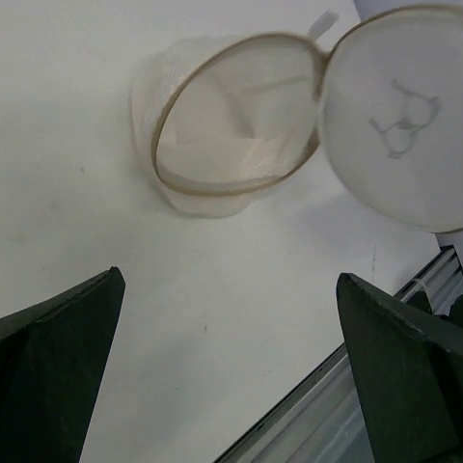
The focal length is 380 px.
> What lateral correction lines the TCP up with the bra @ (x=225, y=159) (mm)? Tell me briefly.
For the bra @ (x=225, y=159): 16 mm left.
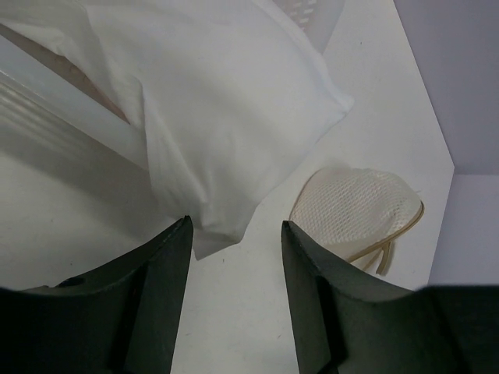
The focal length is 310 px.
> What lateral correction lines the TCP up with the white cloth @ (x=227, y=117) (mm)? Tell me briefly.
For the white cloth @ (x=227, y=117): 5 mm left.
